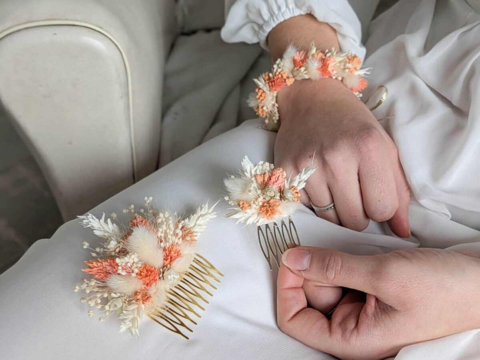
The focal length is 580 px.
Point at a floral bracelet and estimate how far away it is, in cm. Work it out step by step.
Pixel: (303, 71)
Edges: (249, 98), (359, 57)
Apparent span = √((359 − 249)² + (98 − 57)²) = 117 px
True span ≈ 9.1 cm
Distance = focal length × true span / apparent span = 580 × 9.1 / 117 = 45.1 cm
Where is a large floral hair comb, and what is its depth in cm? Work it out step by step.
Pixel: (149, 269)
Edges: (75, 286), (208, 261)
Apparent span = √((208 − 75)² + (286 − 261)²) = 135 px
True span ≈ 8.3 cm
Distance = focal length × true span / apparent span = 580 × 8.3 / 135 = 35.7 cm
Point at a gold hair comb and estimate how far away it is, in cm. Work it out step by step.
Pixel: (267, 204)
Edges: (247, 157), (279, 266)
Apparent span = √((279 − 247)² + (266 − 157)²) = 114 px
True span ≈ 7.4 cm
Distance = focal length × true span / apparent span = 580 × 7.4 / 114 = 37.6 cm
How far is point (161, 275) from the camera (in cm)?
36.3
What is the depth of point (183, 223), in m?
0.373
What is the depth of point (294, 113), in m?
0.444
